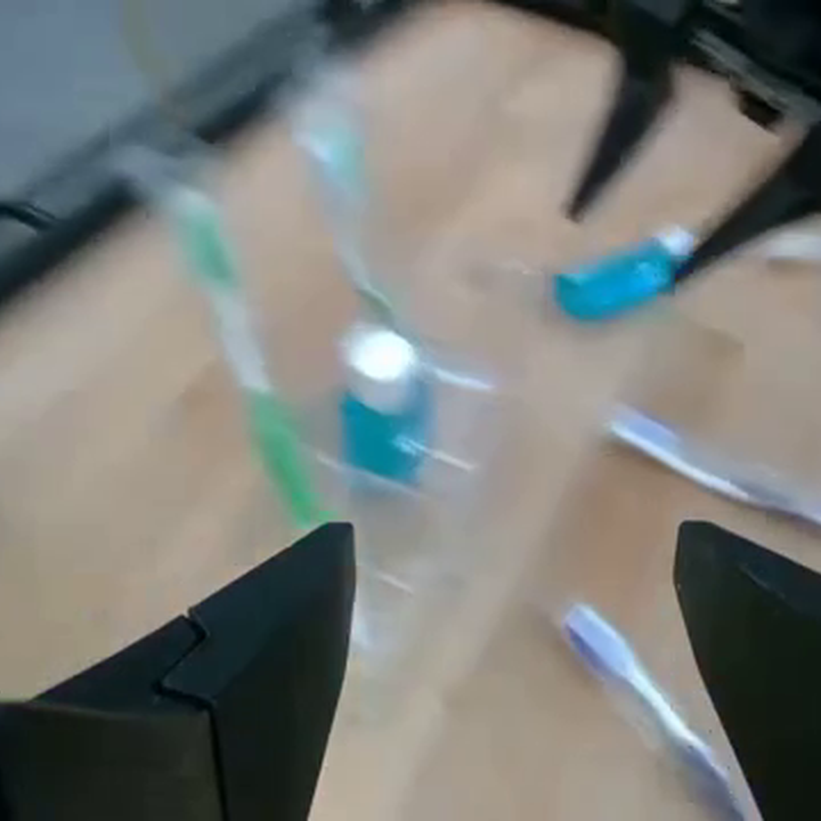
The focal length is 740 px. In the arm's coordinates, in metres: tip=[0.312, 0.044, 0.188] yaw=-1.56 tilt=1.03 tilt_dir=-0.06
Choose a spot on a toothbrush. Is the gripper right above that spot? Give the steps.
Toothbrush: at (598, 641)
Where the gripper would land: (414, 815)
Offset right in the image ~ 0.070 m
Offset up in the image ~ 0.059 m
Image right, in the arm's axes = (cos(yaw), sin(yaw)) = (cos(-1.56), sin(-1.56)) = (0.011, -1.000)
Image up, in the arm's axes = (-sin(yaw), cos(yaw)) = (1.000, 0.011)
Move = offset right * image right + offset up * image up = 0.070 * (0.011, -1.000) + 0.059 * (1.000, 0.011) = (0.060, -0.069) m
Target = tip + move = (0.312, 0.044) + (0.060, -0.069) = (0.372, -0.025) m
Distance to move = sqrt(0.060**2 + (-0.069)**2) = 0.091 m
Lined up (within 0.02 m)? 0.091 >= 0.02, so no
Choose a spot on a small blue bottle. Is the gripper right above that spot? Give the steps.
Small blue bottle: at (607, 286)
Where the gripper would land: (414, 815)
Offset right in the image ~ 0.099 m
Offset up in the image ~ 0.259 m
Image right, in the arm's axes = (cos(yaw), sin(yaw)) = (cos(-1.56), sin(-1.56)) = (0.011, -1.000)
Image up, in the arm's axes = (-sin(yaw), cos(yaw)) = (1.000, 0.011)
Move = offset right * image right + offset up * image up = 0.099 * (0.011, -1.000) + 0.259 * (1.000, 0.011) = (0.260, -0.096) m
Target = tip + move = (0.312, 0.044) + (0.260, -0.096) = (0.572, -0.052) m
Distance to move = sqrt(0.260**2 + (-0.096)**2) = 0.277 m
Lined up (within 0.02 m)? 0.277 >= 0.02, so no
